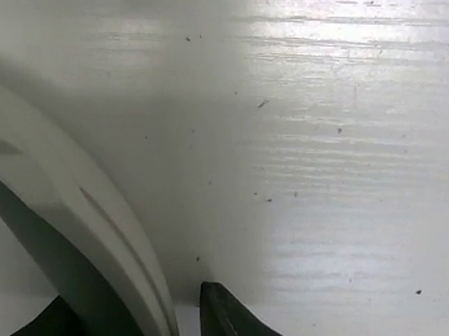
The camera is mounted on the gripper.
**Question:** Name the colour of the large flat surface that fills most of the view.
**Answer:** The flat surface is white.

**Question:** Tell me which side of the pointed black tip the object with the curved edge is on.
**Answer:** The object with the curved edge is to the left of the pointed black tip.

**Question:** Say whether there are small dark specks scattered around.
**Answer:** Yes, there are several.

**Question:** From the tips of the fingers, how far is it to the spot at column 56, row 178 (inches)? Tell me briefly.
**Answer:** Around 2.3 inches to the spot at column 56, row 178.

